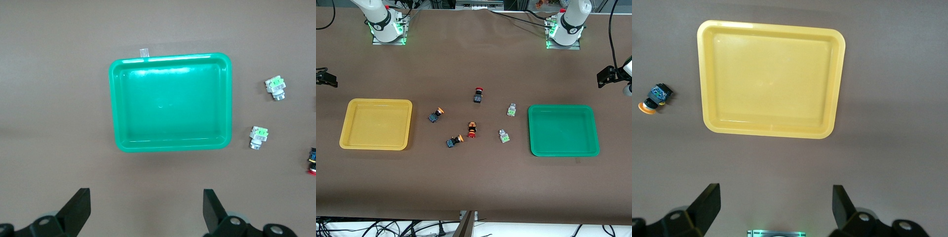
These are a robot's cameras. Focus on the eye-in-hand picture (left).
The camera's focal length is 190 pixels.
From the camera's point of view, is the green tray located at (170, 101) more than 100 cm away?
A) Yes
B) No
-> B
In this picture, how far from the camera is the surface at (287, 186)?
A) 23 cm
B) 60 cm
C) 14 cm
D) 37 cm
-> B
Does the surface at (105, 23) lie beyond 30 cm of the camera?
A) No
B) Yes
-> B
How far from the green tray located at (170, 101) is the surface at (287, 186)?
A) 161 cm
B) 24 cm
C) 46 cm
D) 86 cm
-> C
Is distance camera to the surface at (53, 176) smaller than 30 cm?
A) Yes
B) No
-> B
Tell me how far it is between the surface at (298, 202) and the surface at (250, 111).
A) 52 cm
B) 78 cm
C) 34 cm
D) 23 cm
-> C
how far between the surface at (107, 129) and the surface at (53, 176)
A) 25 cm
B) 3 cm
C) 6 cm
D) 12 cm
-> A
